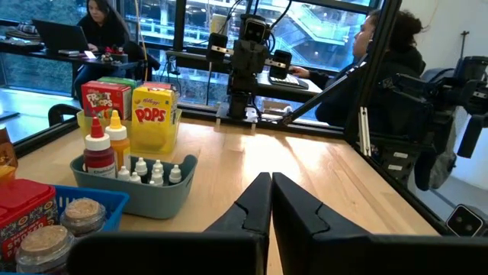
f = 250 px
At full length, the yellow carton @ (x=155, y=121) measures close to 5.2 inches.
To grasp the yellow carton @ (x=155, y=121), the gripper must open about 3.4 inches.
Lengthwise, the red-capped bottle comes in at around 3.0 inches.
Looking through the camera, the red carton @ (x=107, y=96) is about 18.0 inches away.
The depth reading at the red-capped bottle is 12.4 inches.
